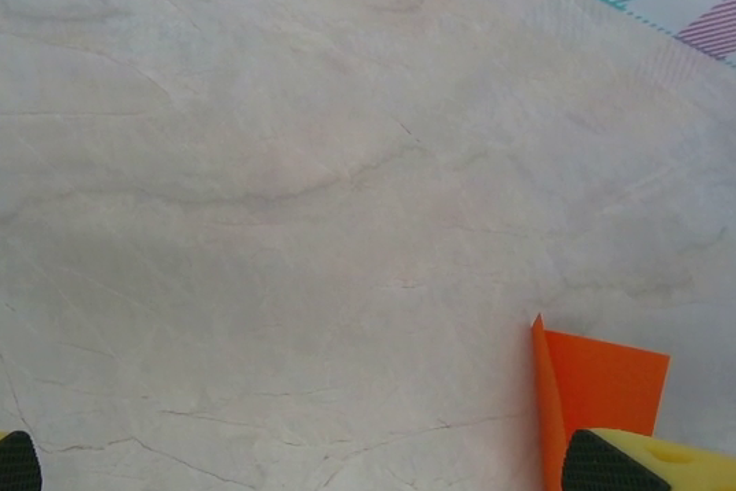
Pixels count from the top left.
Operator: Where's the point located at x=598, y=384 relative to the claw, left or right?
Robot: right
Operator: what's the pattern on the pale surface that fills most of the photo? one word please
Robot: marble
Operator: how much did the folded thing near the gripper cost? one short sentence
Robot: i can't tell its price from a photo.
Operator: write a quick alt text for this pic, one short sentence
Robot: a folded orange piece sits on a pale veined surface near a gripper's yellow and black fingers.
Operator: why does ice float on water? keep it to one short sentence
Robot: ice is less dense than liquid water, so it floats.
